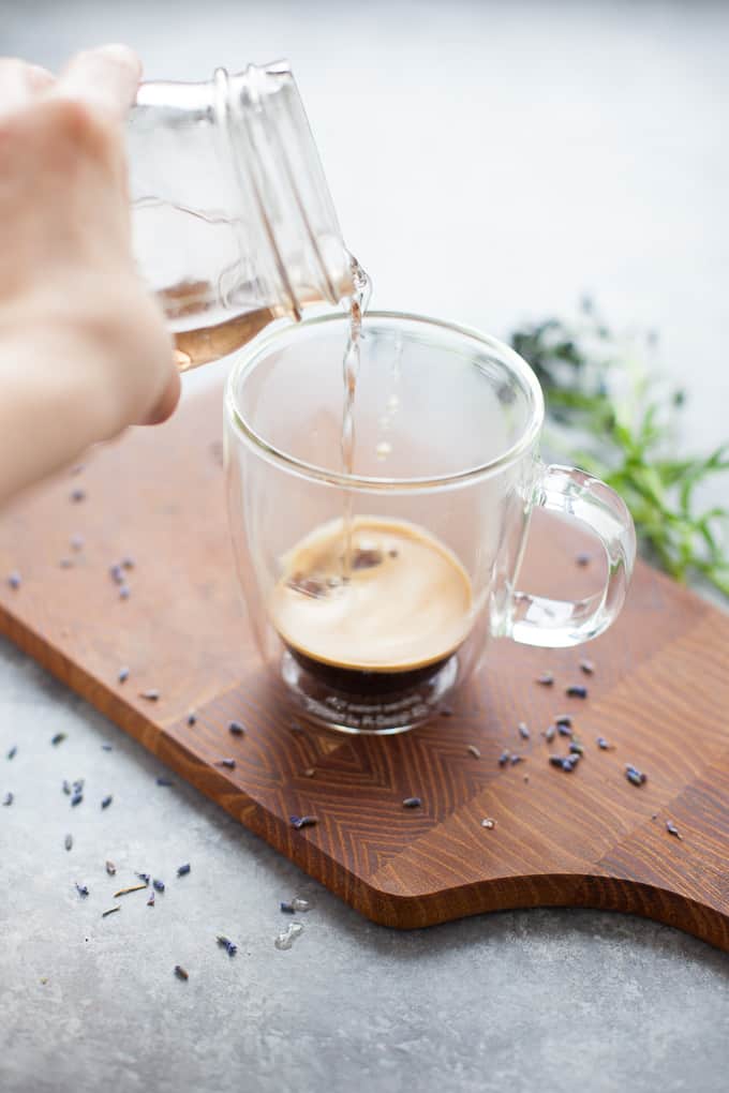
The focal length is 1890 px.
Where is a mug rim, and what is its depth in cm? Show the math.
Pixel: (374, 481)
Endpoints: (225, 398), (542, 416)
Size in the image = sqrt((542 - 225)^2 + (416 - 398)^2) = 318 px
Physical size ≈ 8.5 cm
Distance from the camera = focal length * physical size / size in the image = 1890 * 8.5 / 318 = 50.5 cm
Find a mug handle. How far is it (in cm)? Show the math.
Pixel: (614, 542)
Endpoints: (560, 647), (597, 479)
Size in the image = sqrt((597 - 560)^2 + (647 - 479)^2) = 172 px
Physical size ≈ 4.7 cm
Distance from the camera = focal length * physical size / size in the image = 1890 * 4.7 / 172 = 51.6 cm
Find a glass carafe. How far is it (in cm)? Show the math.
Pixel: (231, 208)
Endpoints: (216, 72), (246, 341)
Size in the image = sqrt((246 - 216)^2 + (341 - 72)^2) = 271 px
Physical size ≈ 6.6 cm
Distance from the camera = focal length * physical size / size in the image = 1890 * 6.6 / 271 = 46.0 cm
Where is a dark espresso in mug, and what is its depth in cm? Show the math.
Pixel: (372, 607)
Endpoints: (269, 607), (470, 607)
Size in the image = 470 - 269 = 201 px
Physical size ≈ 5.7 cm
Distance from the camera = focal length * physical size / size in the image = 1890 * 5.7 / 201 = 53.6 cm
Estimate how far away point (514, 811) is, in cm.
51.9
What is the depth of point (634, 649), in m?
0.574
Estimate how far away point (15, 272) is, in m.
0.407
